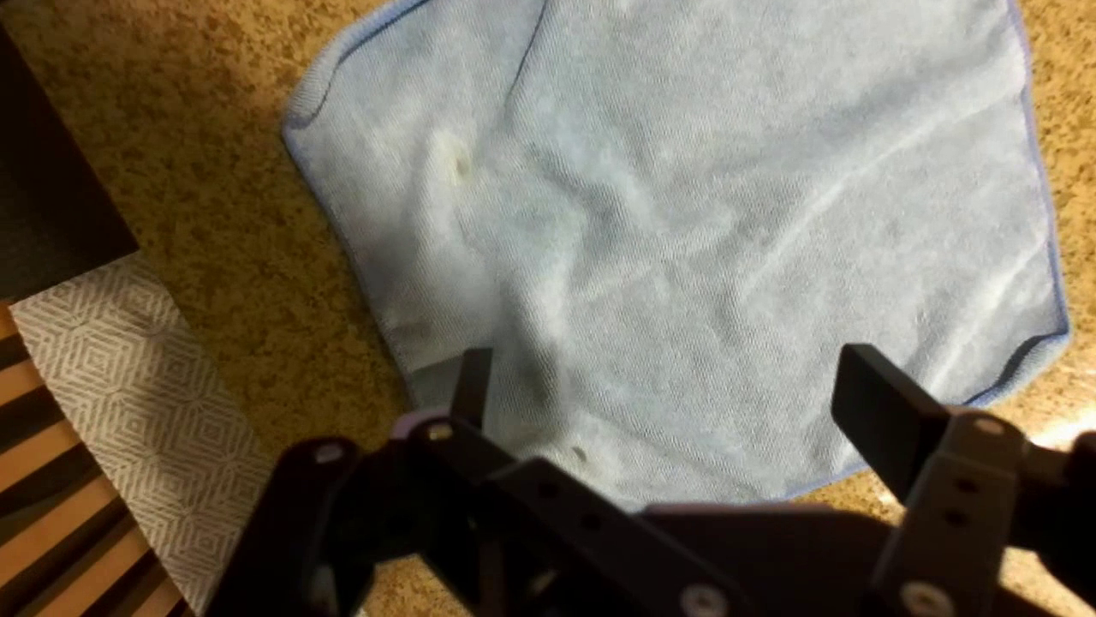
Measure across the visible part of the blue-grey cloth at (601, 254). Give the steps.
True span ~ 41.7 cm
Opposite edges: (350, 254), (1057, 254)
Span in the image = 1057 - 350 = 707 px
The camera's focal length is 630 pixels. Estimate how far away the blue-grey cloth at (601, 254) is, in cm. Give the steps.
Depth = focal length * true span / span in the image = 630 * 41.7 / 707 = 37.2 cm
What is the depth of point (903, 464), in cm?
13.2
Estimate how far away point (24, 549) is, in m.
0.520
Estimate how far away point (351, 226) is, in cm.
35.9
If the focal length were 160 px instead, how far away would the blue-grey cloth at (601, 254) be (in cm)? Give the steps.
Depth = focal length * true span / span in the image = 160 * 41.7 / 707 = 9.4 cm
